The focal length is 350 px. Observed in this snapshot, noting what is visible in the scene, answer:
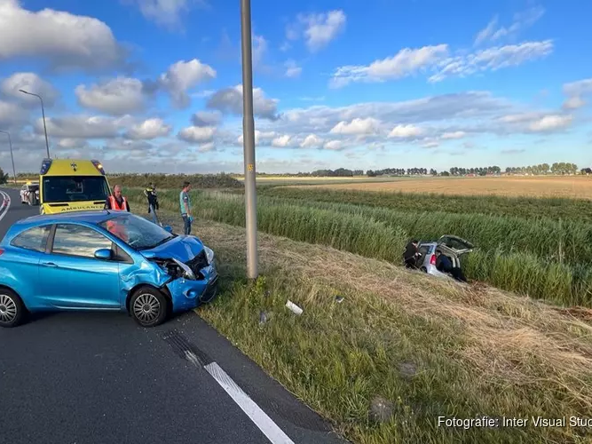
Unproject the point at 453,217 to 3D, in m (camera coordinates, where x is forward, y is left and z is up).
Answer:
(14.00, -6.16, 0.19)

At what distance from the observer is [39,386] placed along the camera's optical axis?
3.24 meters

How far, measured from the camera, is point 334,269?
7.24 m

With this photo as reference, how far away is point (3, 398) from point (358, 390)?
313 cm

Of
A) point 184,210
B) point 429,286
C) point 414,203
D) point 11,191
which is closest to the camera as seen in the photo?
point 429,286

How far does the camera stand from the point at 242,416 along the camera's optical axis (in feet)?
9.18

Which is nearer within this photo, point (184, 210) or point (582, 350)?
point (582, 350)

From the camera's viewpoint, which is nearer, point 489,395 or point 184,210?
point 489,395

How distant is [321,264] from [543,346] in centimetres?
446

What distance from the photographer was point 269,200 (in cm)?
2137

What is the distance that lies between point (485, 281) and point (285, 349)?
672 centimetres

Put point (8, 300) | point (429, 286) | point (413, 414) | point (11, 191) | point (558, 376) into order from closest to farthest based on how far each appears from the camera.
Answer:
point (413, 414) → point (558, 376) → point (8, 300) → point (429, 286) → point (11, 191)

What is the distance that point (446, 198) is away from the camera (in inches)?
1584

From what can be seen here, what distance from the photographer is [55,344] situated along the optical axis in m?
4.16

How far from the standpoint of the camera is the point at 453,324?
4476 millimetres

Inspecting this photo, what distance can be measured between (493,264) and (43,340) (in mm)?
8988

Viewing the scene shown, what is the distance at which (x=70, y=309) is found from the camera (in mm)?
4700

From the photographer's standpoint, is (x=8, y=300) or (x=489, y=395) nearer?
(x=489, y=395)

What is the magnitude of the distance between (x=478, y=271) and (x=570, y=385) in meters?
6.15

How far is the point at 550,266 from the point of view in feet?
24.4

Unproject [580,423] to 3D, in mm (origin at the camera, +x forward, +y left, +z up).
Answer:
(2664, -2108, -1490)

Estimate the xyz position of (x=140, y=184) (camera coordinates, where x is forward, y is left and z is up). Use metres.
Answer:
(64.56, 28.83, 6.97)

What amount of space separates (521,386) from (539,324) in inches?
67.4
